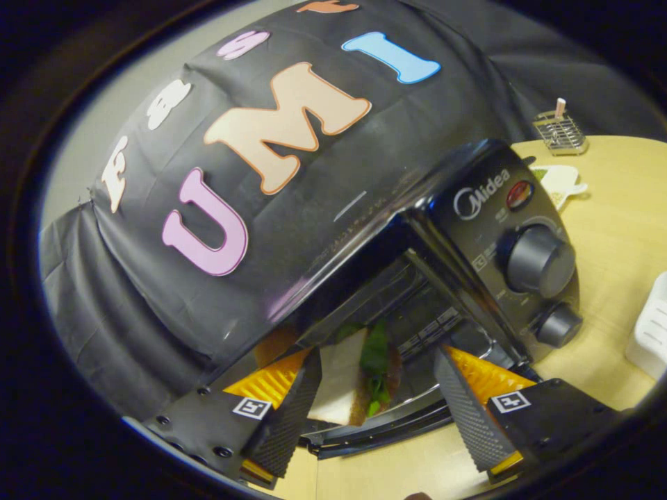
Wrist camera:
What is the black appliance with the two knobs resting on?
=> It is resting on a light wood-coloured table.
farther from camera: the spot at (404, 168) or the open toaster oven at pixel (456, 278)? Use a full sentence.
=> Of the two, the spot at (404, 168) and the open toaster oven at pixel (456, 278), the farther is the spot at (404, 168).
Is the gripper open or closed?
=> Open.
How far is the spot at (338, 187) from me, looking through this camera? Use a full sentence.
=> In this image, the depth of the spot at (338, 187) is roughly 53.5 cm.
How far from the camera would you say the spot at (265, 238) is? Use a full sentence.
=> Along the camera's viewing axis, the spot at (265, 238) is 58.8 cm out.
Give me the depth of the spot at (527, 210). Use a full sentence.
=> From the lens, the spot at (527, 210) is about 7.1 cm away.
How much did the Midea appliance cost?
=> Can't tell from the photo.
